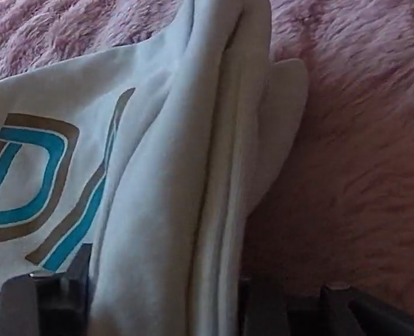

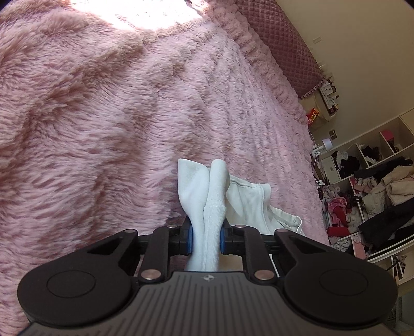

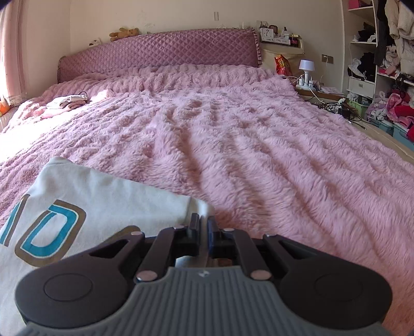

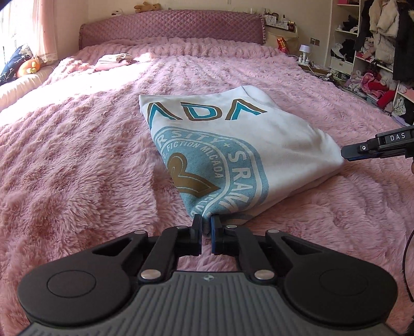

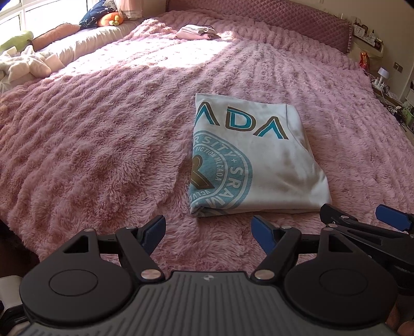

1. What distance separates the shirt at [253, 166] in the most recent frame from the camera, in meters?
0.319 m.
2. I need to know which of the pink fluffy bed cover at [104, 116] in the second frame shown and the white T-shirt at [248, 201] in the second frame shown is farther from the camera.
The white T-shirt.
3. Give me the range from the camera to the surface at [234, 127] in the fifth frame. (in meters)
0.405 m.
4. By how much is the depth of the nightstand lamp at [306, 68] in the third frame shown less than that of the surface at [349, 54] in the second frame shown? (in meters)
0.445 m.
